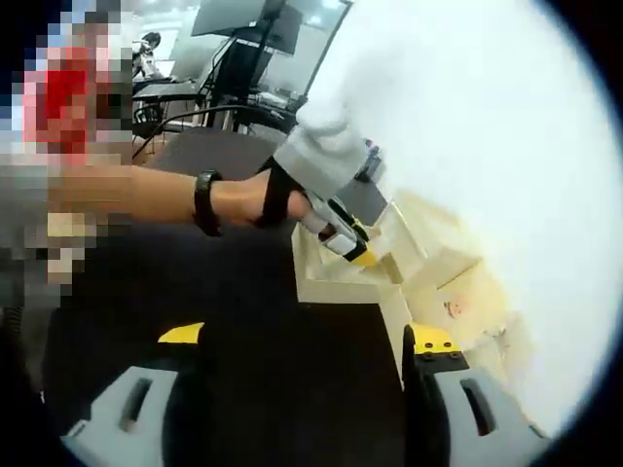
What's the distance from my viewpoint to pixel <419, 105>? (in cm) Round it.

51 cm.

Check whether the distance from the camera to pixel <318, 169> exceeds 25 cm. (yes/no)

No.

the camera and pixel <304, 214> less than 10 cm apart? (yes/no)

No.

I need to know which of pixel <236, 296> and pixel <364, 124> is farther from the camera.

Pixel <364, 124>.

